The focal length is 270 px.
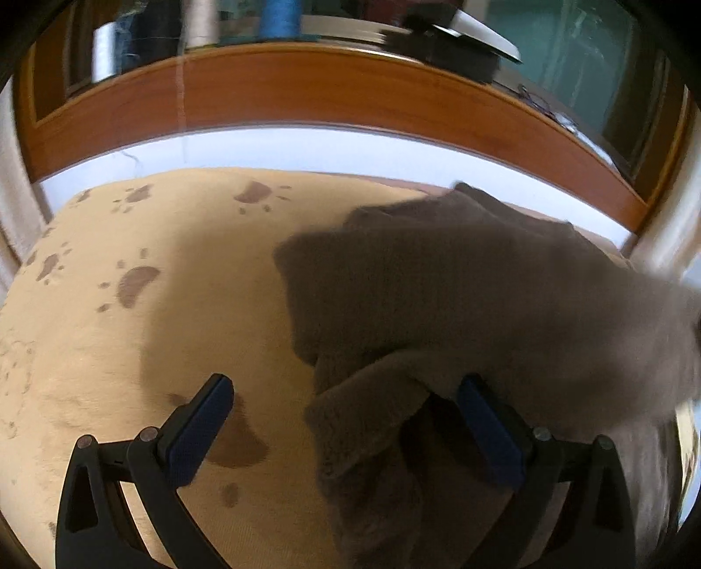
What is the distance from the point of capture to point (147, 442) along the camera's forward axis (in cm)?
5.6

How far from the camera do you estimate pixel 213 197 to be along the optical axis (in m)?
0.24

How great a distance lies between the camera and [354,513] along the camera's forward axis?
95 millimetres

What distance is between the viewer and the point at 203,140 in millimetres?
267

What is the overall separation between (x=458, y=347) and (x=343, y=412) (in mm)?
58

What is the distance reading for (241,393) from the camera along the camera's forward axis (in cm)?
13.4

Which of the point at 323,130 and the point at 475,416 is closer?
the point at 475,416

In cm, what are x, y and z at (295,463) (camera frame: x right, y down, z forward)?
(-2.6, 8.3, 11.6)

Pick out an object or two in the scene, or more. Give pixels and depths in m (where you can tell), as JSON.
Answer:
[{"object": "white wall strip", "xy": [306, 147], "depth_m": 0.304}, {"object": "wooden window sill", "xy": [306, 92]}, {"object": "fuzzy grey-brown garment", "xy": [460, 306]}, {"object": "tan paw-print blanket", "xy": [131, 350], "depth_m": 0.132}]

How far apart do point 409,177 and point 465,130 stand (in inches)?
4.44

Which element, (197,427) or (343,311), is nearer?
(197,427)

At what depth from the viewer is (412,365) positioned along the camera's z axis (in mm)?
109

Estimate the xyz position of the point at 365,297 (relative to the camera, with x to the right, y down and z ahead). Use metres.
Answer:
(0.009, -0.001, 0.124)

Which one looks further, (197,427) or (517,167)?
(517,167)

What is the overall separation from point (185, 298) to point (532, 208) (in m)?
0.56

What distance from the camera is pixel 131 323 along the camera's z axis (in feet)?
0.47

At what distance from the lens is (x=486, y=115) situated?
27.0 centimetres

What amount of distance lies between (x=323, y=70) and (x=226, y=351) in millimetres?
303
